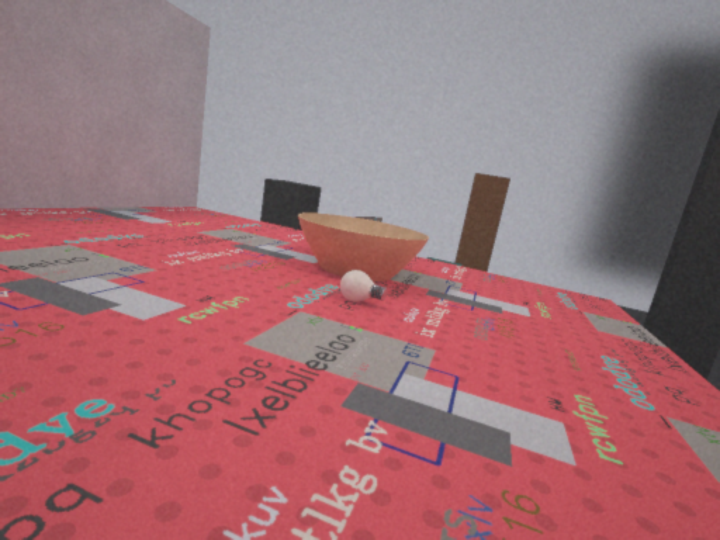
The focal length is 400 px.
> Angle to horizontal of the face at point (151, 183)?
90°
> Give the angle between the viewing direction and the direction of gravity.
77°
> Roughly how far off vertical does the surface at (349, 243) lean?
26°
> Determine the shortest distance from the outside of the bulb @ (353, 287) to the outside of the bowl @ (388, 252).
4.9 cm
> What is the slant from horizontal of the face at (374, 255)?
60°
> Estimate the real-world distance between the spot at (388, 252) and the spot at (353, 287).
9.2 cm
